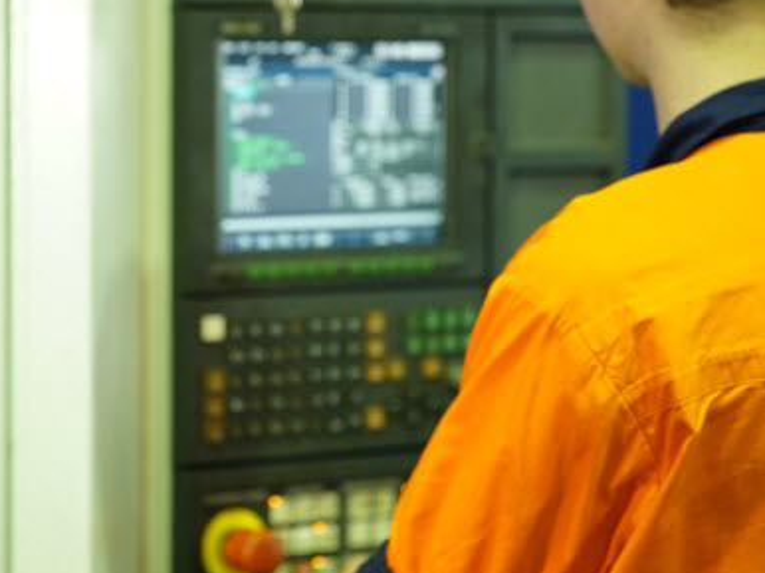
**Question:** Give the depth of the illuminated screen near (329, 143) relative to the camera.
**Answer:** 200 centimetres

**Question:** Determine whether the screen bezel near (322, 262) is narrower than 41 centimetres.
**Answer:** yes

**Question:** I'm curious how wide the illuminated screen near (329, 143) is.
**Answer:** 20 centimetres

